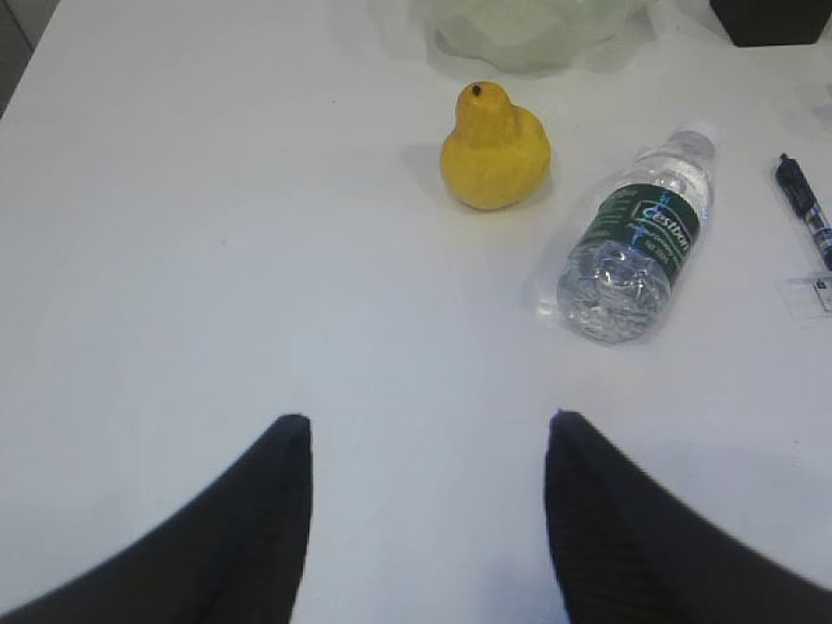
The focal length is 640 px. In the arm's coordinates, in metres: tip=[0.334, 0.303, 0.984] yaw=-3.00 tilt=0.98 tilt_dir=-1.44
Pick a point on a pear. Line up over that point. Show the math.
Pear: at (494, 144)
Going straight down, the gripper lands: below the image
Error right in the image ≈ 0.048 m
Error up in the image ≈ 0.268 m
Image right, in the arm's axes = (cos(yaw), sin(yaw)) = (cos(-3.00), sin(-3.00)) = (-0.990, -0.141)
Image up, in the arm's axes = (-sin(yaw), cos(yaw)) = (0.141, -0.990)
Move = error right × image right + error up × image up = 0.048 × (-0.990, -0.141) + 0.268 × (0.141, -0.990) = (-0.010, -0.272) m
Target = tip + move = (0.334, 0.303) + (-0.010, -0.272) = (0.324, 0.031) m
Length of the move = √((-0.010)² + (-0.272)²) = 0.272 m
Lined up before the move (within 0.02 m)? 0.272 ≥ 0.02, so no
